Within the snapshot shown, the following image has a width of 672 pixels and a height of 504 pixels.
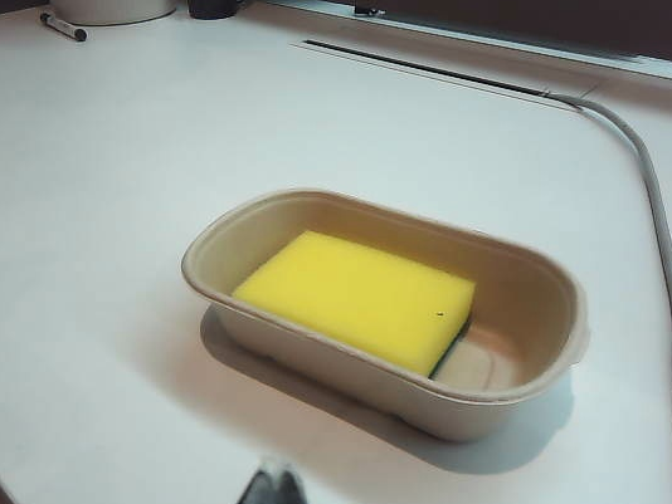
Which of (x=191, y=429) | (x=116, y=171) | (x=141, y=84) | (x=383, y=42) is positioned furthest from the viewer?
(x=383, y=42)

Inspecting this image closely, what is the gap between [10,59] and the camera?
72.6 cm

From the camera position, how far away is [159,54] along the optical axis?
28.88 inches

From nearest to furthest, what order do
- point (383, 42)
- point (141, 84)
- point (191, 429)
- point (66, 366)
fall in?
point (191, 429)
point (66, 366)
point (141, 84)
point (383, 42)

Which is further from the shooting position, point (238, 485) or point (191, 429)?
point (191, 429)

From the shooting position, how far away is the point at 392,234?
0.31 meters

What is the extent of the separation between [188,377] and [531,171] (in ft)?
1.01

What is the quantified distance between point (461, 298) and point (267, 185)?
212 mm

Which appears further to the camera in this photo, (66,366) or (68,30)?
(68,30)

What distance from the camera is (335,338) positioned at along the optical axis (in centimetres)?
25.1

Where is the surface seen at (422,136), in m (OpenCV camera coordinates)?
(0.076, -0.102, 0.509)

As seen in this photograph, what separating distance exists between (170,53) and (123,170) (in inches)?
13.16

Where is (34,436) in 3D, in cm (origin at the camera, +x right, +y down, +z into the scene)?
(-13.3, 8.2, 25.1)

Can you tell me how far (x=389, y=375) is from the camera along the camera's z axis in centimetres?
22.5

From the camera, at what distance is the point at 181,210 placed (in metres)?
0.41

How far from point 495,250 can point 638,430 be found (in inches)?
3.96

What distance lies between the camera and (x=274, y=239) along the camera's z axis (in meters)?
0.33

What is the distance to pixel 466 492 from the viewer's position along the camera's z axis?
227 mm

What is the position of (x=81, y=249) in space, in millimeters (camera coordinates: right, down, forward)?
(-166, -2, 371)

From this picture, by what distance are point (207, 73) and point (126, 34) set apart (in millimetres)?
230

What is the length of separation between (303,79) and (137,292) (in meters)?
0.39

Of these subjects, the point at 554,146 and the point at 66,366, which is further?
the point at 554,146

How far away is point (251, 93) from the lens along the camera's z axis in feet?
1.99
